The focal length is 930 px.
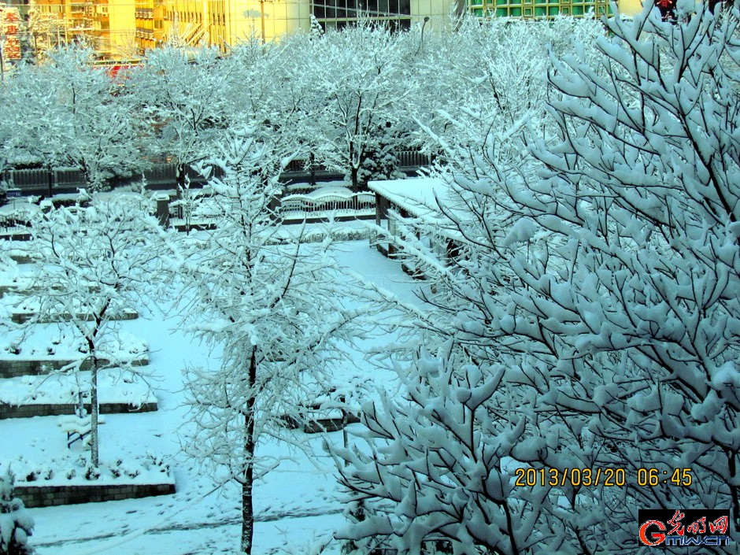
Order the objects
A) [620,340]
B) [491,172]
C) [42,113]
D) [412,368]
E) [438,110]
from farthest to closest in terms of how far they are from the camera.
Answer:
[42,113] > [438,110] > [491,172] > [412,368] > [620,340]

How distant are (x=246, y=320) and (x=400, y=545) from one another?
26.4 feet

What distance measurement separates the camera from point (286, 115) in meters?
41.7

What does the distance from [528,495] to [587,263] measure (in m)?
1.86

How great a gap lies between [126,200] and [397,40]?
1053 inches

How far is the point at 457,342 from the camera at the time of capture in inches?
311

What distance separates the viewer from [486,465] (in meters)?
5.73

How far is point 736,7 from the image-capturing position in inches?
280

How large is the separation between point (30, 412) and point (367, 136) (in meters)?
22.3

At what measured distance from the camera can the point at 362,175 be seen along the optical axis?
131 feet

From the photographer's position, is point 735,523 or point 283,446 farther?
point 283,446

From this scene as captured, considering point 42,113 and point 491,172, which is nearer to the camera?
point 491,172

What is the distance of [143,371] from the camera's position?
68.1 feet

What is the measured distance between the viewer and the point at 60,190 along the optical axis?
4416 centimetres

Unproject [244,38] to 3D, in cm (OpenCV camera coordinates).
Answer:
(-815, -1548, 6038)

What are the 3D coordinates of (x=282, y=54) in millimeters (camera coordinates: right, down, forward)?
(-4614, -11711, 48906)

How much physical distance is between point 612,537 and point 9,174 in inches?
1677

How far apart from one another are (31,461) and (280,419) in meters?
5.18

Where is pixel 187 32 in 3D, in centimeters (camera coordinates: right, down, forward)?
(-1342, -1803, 6850)

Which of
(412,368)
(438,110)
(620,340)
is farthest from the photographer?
(438,110)

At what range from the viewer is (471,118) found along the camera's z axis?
952 inches

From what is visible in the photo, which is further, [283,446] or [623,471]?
[283,446]

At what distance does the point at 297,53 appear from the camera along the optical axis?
48500mm
